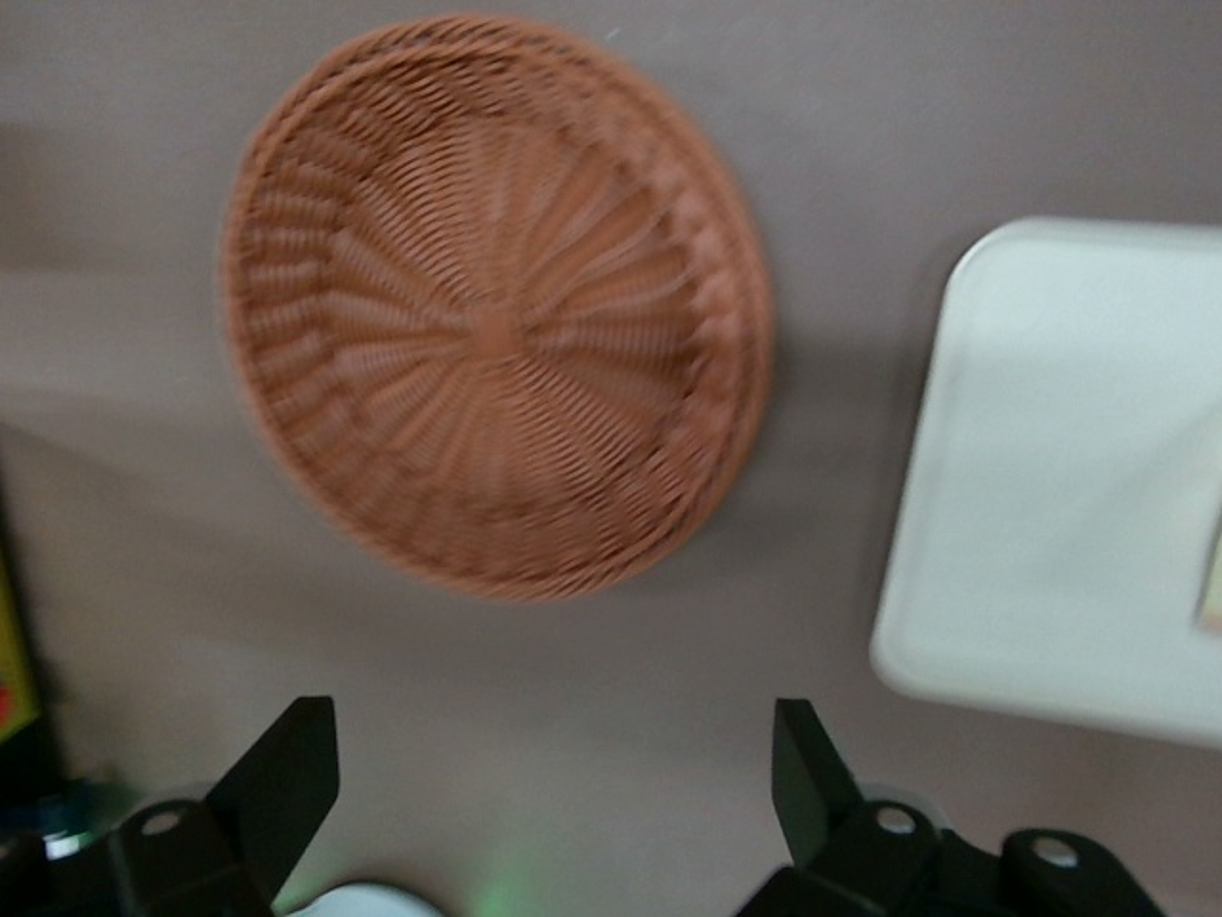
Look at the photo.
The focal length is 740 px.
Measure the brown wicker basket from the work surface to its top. ~57 millimeters
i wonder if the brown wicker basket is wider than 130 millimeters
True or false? True
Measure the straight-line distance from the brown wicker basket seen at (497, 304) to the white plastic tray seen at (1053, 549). ~334 millimeters
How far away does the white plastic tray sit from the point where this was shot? ~404 millimeters
